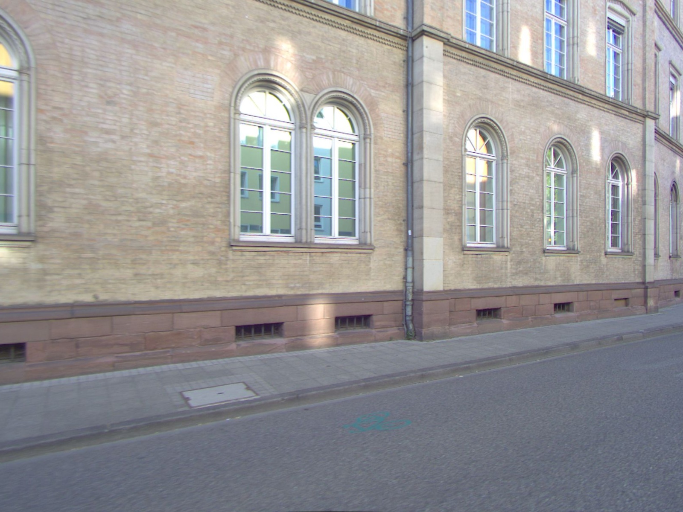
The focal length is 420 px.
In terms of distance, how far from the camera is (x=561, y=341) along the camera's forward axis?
8246mm

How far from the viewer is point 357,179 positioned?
8.22 meters

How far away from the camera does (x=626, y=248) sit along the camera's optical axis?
1274 centimetres

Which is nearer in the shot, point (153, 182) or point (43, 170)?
point (43, 170)

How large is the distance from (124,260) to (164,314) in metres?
0.92

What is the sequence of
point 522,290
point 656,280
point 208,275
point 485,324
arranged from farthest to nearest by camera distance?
point 656,280, point 522,290, point 485,324, point 208,275

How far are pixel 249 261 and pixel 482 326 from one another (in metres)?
5.30

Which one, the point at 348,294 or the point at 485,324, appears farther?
the point at 485,324

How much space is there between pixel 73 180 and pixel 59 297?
1.51m

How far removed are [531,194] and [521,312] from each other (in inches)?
109

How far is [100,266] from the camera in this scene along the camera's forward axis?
5777 mm

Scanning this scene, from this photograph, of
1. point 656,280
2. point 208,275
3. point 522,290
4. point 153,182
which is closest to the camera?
point 153,182

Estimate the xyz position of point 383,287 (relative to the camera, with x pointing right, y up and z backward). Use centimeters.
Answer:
(83, -60, -833)

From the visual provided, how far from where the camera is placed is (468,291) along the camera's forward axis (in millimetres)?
9079

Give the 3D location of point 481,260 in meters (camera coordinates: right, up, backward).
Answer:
(3.13, -0.11, -9.44)

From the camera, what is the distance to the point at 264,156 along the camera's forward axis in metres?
7.23

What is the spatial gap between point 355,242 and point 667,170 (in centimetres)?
1524

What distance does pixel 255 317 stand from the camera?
7101mm

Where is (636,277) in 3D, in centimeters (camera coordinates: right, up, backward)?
(910, -64, -1312)

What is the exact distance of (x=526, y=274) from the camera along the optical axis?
10270 millimetres

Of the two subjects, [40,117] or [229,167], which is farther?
[229,167]

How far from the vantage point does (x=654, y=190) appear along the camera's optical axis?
1536 centimetres

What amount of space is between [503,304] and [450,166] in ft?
10.9
